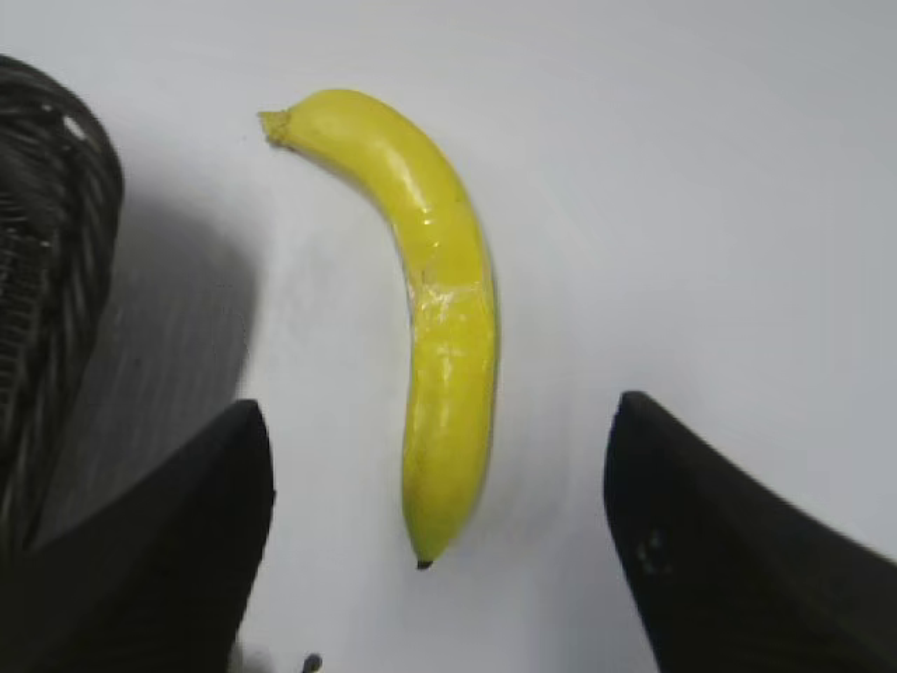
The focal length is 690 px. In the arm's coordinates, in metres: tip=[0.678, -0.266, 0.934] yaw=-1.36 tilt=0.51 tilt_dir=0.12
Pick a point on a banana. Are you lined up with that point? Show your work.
Banana: pixel (446, 323)
Spot straight below the gripper: (423, 412)
Offset right in the image: about 0.007 m
Offset up in the image: about 0.029 m
Image right, in the arm's axes = (cos(yaw), sin(yaw)) = (cos(-1.36), sin(-1.36)) = (0.209, -0.978)
Image up, in the arm's axes = (-sin(yaw), cos(yaw)) = (0.978, 0.209)
Move = offset right * image right + offset up * image up = 0.007 * (0.209, -0.978) + 0.029 * (0.978, 0.209) = (0.030, -0.001) m
New position = tip + move = (0.678, -0.266) + (0.030, -0.001) = (0.708, -0.267) m
Length of the move = sqrt(0.030^2 + (-0.001)^2) = 0.030 m
Lined up (within 0.02 m)? 0.030 >= 0.02, so no
